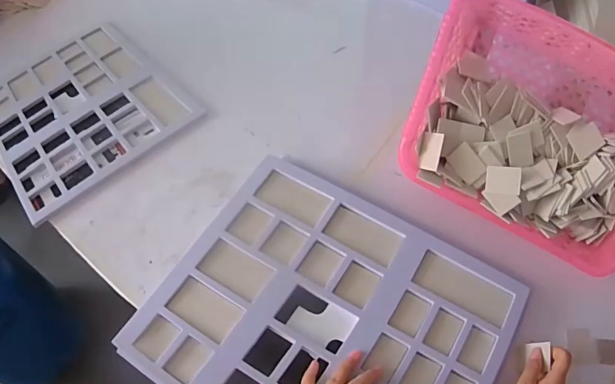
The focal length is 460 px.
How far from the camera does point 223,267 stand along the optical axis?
582 millimetres

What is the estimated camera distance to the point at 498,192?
61.3cm

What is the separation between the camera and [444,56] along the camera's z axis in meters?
0.601

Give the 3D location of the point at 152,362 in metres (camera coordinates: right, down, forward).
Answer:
(-0.183, 0.212, 0.508)

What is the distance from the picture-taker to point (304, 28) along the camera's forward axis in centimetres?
92.4

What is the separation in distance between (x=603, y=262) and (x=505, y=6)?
39.2cm

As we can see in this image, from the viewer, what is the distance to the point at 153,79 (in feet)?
2.710

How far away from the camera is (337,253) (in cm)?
58.8

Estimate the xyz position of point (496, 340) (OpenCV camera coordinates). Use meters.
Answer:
(0.247, 0.188, 0.528)

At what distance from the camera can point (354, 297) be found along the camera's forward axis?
22.13 inches

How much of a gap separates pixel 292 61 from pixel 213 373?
0.595 metres

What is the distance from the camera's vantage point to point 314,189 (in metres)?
0.646

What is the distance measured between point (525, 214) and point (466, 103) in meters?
0.184

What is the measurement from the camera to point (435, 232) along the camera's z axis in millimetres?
608

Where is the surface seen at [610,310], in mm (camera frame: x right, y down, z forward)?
(467, 178, 561)
